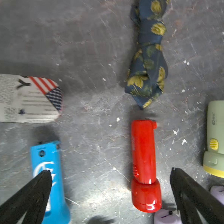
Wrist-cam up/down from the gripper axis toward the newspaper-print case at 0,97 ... Up
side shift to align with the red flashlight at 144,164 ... Right by 48 mm
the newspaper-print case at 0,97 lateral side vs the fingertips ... Left
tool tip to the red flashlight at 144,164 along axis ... 65 mm
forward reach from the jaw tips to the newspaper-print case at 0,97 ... 81 mm
